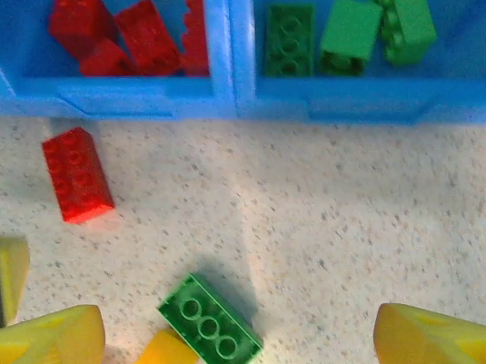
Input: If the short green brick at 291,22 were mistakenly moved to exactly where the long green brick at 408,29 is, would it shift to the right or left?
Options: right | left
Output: right
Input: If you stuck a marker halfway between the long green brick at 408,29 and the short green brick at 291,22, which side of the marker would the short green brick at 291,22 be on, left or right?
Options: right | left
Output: left
